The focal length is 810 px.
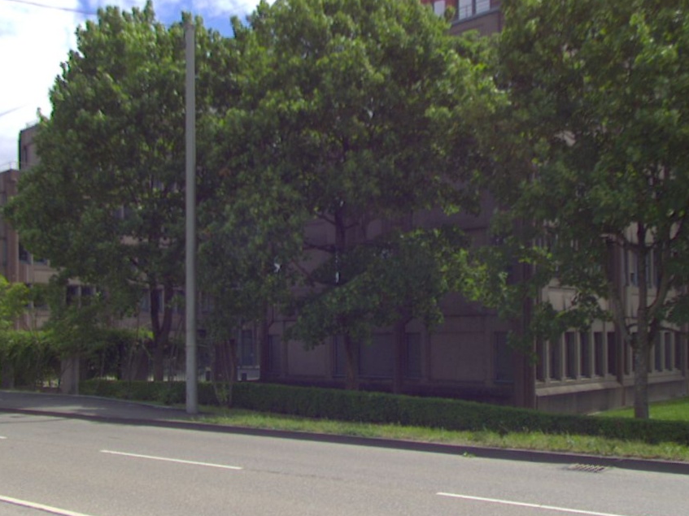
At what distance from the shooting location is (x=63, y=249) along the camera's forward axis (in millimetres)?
23813

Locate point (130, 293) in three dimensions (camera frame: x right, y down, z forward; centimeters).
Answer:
(-650, 105, 2434)

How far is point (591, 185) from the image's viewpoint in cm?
1667

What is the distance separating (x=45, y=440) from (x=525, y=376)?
1782cm

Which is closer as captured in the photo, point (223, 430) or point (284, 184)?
point (223, 430)

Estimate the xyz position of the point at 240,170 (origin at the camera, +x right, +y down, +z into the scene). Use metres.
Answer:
(-2.69, -2.18, 21.00)

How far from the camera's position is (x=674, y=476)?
9.82 m

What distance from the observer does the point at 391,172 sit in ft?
64.9

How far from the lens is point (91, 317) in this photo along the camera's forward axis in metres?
25.7

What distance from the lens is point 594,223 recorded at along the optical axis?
1714 centimetres

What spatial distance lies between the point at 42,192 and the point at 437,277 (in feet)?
42.7

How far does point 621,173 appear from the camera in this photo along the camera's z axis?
16.9 metres

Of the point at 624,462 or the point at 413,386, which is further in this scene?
the point at 413,386

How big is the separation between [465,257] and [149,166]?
978 centimetres

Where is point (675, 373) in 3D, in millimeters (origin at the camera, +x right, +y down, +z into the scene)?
(14954, 5146, 37414)

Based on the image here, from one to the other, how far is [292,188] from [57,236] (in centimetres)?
873

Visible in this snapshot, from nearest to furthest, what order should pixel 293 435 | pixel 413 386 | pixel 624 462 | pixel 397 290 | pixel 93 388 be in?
pixel 624 462 → pixel 293 435 → pixel 397 290 → pixel 93 388 → pixel 413 386

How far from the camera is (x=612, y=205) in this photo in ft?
50.5

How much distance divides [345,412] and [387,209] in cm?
640

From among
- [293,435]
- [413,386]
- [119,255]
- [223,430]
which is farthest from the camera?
[413,386]

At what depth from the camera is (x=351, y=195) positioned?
19.4 metres

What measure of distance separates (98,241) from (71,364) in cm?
752

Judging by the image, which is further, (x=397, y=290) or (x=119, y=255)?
(x=119, y=255)
